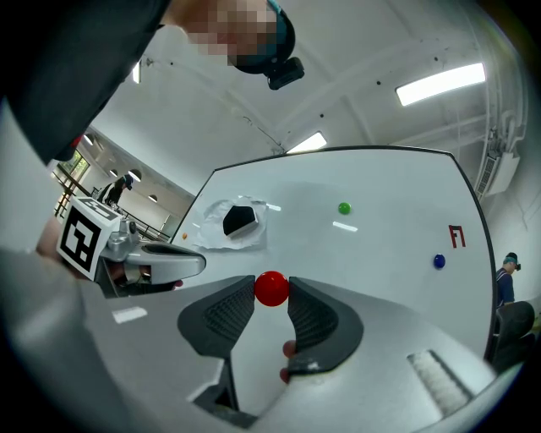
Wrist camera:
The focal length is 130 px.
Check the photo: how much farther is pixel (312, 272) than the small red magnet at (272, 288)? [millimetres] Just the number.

149

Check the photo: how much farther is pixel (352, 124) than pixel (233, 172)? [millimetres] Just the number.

1117

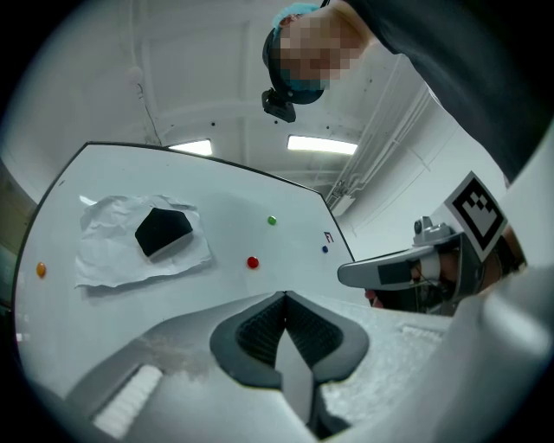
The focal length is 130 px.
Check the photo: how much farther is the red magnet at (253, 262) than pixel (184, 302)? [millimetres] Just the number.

123

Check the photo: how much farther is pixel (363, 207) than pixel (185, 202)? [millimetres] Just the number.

2969

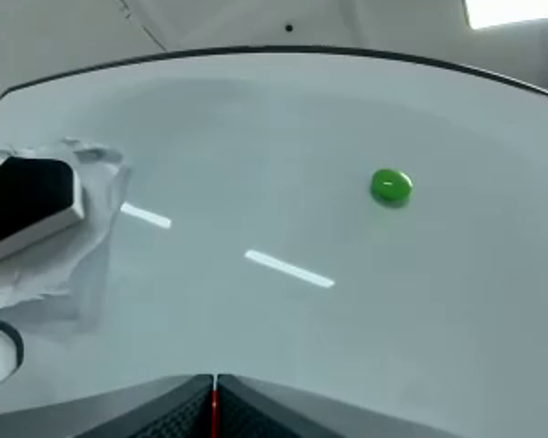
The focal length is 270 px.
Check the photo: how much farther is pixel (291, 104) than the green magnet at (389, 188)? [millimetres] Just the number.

79

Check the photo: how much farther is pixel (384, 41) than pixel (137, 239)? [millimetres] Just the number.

1853

